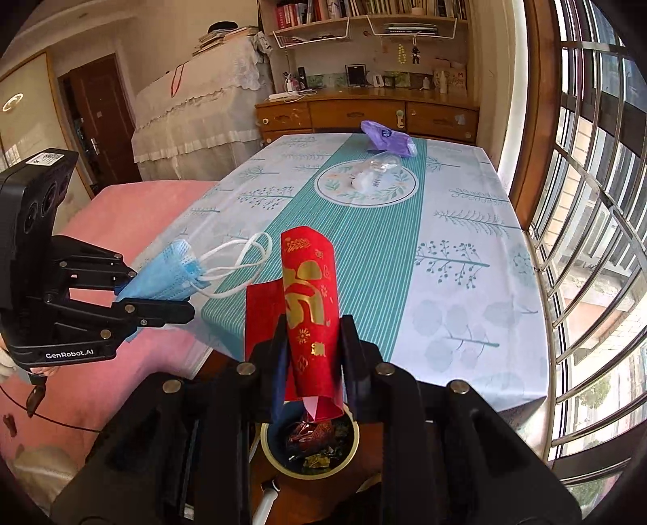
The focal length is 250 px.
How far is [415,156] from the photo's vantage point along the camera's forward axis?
21.05 inches

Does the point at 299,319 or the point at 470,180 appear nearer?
the point at 299,319

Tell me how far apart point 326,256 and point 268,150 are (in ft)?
2.276

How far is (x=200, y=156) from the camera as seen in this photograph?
1553mm

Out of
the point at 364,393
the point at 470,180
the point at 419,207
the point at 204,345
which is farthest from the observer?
the point at 204,345

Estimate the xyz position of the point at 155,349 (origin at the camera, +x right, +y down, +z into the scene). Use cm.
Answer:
(-37.4, 22.0, 45.8)

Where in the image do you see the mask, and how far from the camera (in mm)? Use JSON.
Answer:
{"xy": [170, 275], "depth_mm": 145}

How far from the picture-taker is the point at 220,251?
1.265 feet

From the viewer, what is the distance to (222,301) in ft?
1.012

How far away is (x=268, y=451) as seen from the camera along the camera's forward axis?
445mm

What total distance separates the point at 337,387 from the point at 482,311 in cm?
24.0

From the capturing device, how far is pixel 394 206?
16.00 inches

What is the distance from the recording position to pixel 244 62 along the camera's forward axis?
1.168 m

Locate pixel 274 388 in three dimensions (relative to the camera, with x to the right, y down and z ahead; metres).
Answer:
(-0.014, 0.044, 0.072)

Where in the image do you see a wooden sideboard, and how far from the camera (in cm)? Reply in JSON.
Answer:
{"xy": [364, 113], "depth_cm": 107.3}

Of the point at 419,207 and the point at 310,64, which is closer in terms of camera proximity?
the point at 419,207

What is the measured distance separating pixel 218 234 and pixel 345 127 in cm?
102.2

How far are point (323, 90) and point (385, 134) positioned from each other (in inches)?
43.49

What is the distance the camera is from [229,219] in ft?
1.487

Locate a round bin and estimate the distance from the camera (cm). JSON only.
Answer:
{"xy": [309, 444], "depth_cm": 54.0}
